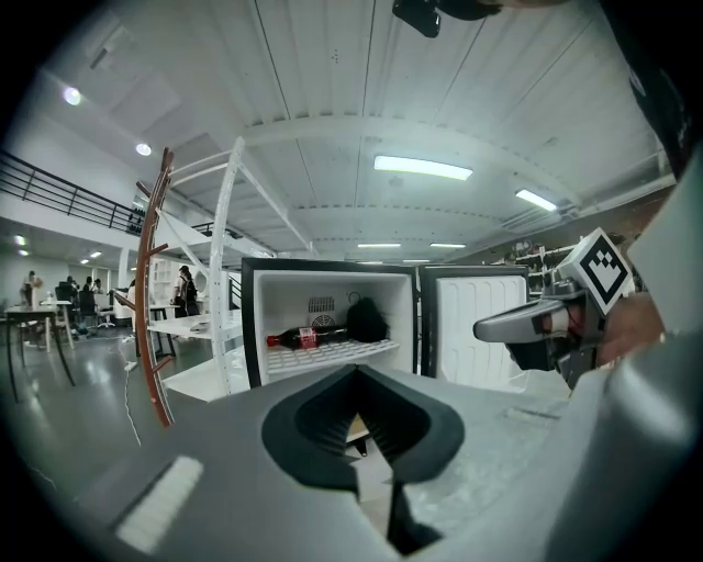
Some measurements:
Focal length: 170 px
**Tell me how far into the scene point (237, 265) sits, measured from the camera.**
About 49.1 in

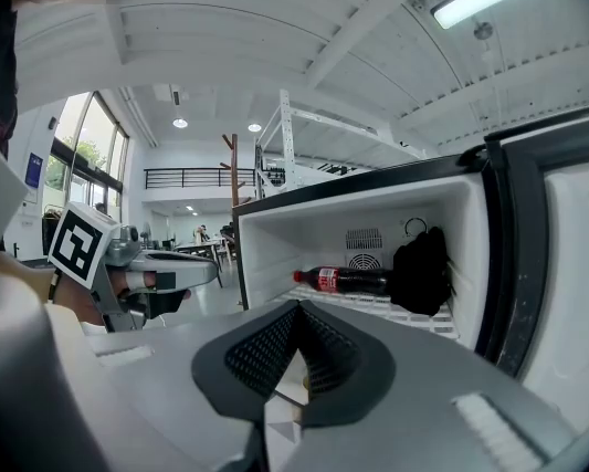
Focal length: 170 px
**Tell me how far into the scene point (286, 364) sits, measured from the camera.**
About 3.6 in

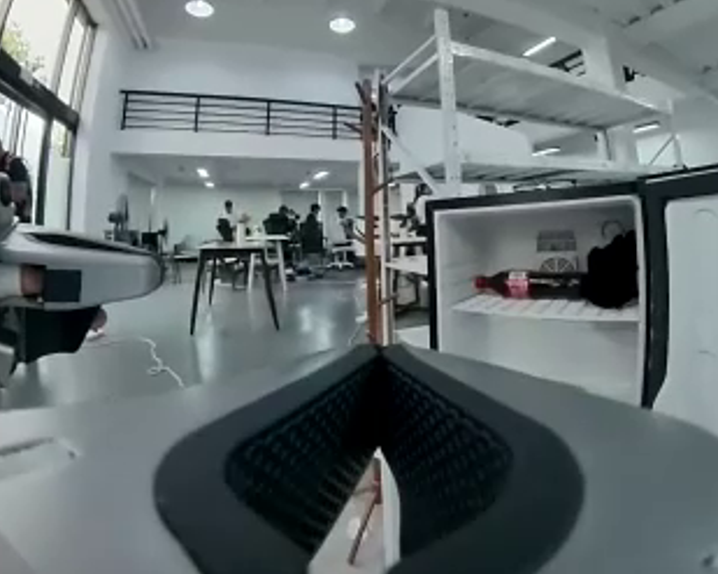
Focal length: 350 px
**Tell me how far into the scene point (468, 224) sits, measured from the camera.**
About 29.8 in

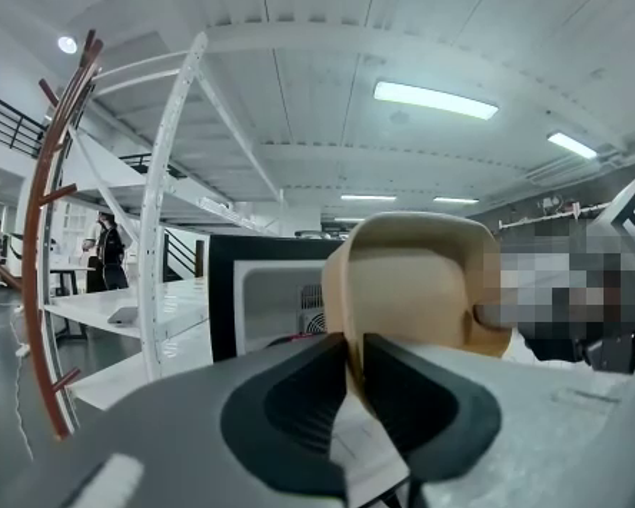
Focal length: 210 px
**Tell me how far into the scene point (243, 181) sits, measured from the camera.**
About 70.0 in

